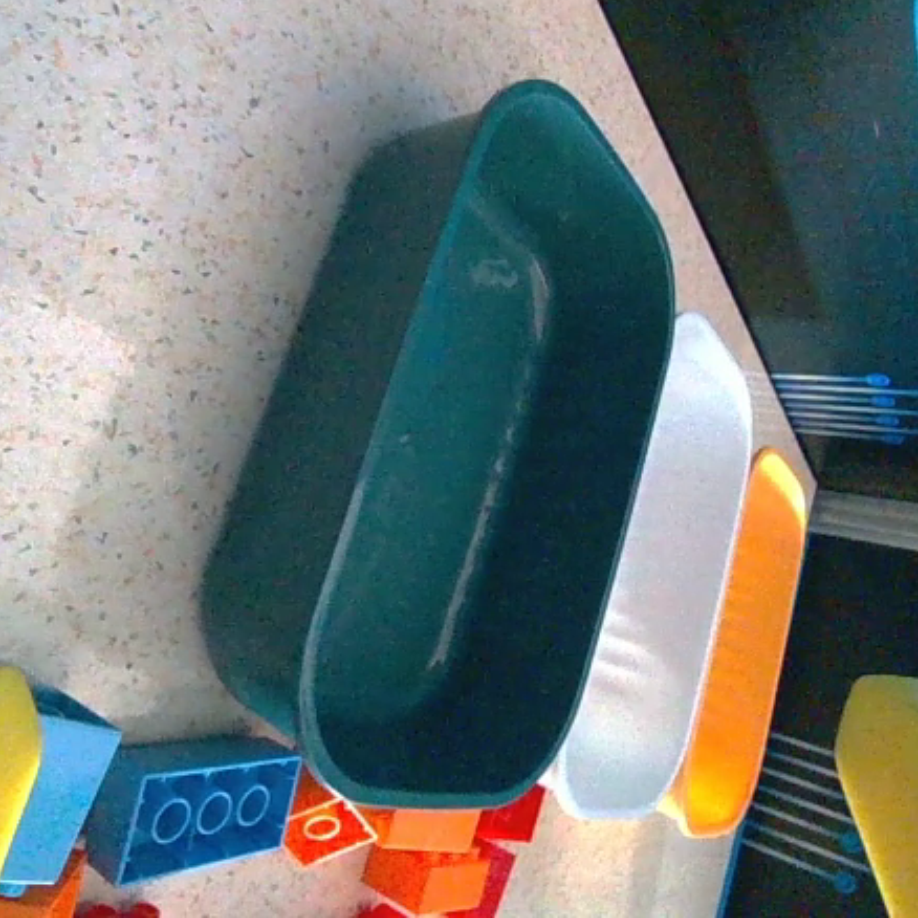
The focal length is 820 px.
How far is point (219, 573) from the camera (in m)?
0.258
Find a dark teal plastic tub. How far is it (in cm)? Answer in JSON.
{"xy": [407, 587], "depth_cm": 33.8}
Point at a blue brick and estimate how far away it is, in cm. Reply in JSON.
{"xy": [187, 803], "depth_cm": 24.1}
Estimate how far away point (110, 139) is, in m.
0.225
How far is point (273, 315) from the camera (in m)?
0.277
